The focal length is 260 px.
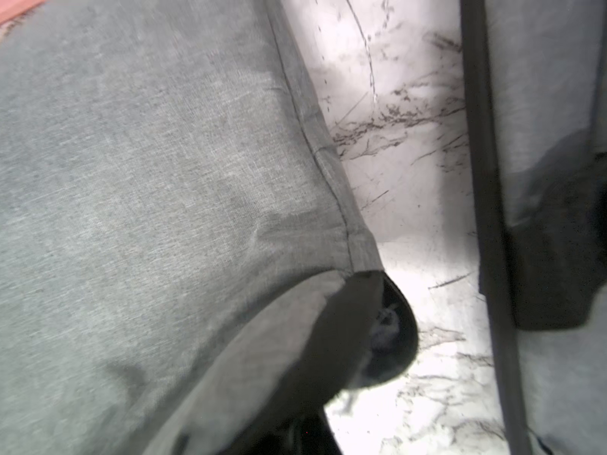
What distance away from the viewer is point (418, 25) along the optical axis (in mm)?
140

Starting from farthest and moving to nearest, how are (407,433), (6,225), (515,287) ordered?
(407,433) > (6,225) > (515,287)

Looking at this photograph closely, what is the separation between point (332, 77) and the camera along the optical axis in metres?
0.149

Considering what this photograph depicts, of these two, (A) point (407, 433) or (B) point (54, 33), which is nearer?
(B) point (54, 33)

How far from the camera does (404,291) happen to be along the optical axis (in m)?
0.151

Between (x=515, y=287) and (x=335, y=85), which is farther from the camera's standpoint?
(x=335, y=85)

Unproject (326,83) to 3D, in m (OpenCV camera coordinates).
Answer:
(0.013, -0.079, 0.150)

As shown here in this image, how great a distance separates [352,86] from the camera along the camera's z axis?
5.83 inches

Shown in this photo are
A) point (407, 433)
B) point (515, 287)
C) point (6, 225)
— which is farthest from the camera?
point (407, 433)

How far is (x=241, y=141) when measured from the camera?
0.121 meters

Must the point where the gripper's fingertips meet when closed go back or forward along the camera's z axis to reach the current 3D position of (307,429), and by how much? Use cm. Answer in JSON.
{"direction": "back", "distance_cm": 3.4}

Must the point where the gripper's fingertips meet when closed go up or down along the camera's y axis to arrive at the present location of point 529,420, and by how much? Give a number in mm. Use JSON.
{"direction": "down", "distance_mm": 23}

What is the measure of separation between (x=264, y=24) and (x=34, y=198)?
0.144m

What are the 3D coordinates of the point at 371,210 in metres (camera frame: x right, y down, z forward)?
(0.040, -0.010, 0.151)

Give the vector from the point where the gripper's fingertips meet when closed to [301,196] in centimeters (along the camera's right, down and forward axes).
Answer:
(0.2, -6.4, 3.2)

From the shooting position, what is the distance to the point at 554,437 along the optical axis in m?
0.104

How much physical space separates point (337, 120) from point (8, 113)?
0.571 ft

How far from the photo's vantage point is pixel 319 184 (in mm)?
130

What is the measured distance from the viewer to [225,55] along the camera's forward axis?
11.8 cm

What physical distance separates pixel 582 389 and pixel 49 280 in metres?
0.239

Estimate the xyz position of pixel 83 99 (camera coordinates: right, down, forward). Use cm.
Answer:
(-10.8, -5.8, 12.0)

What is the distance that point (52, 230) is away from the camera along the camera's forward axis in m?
0.125

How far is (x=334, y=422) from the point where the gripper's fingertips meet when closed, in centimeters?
9.9

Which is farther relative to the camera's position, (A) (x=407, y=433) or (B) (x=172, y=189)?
(A) (x=407, y=433)

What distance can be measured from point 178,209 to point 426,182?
5.17 inches

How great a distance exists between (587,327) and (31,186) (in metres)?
0.247

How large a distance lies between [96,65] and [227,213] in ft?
0.303
